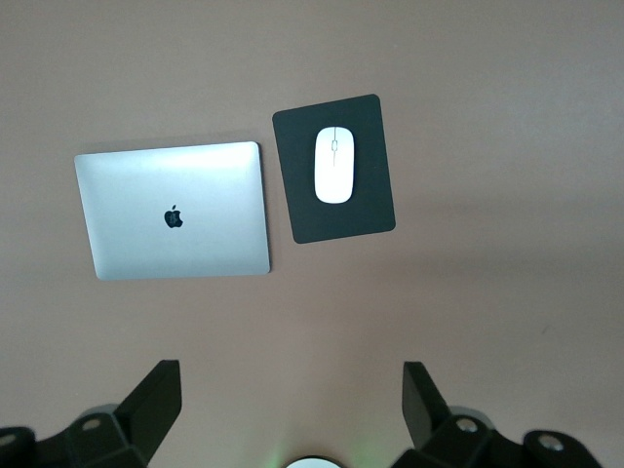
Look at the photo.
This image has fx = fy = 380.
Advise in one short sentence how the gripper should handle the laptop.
Grip it gently by its edges and keep it level, so the casing isn't scratched or dropped.
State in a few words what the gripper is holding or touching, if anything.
Nothing; the gripper is empty.
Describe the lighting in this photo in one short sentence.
The lighting is soft and somewhat dim, with a faint greenish glow near the bottom edge.
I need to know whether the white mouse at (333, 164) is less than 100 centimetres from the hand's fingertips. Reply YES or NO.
YES
